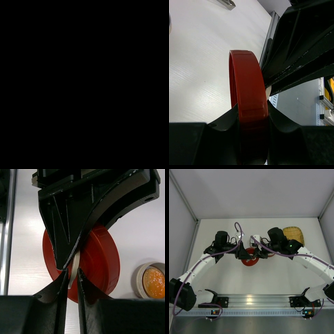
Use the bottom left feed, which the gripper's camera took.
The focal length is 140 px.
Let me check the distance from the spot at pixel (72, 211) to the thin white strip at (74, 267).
56 mm.

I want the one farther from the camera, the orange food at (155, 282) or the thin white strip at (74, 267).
The orange food.

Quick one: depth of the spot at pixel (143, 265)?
377 mm.

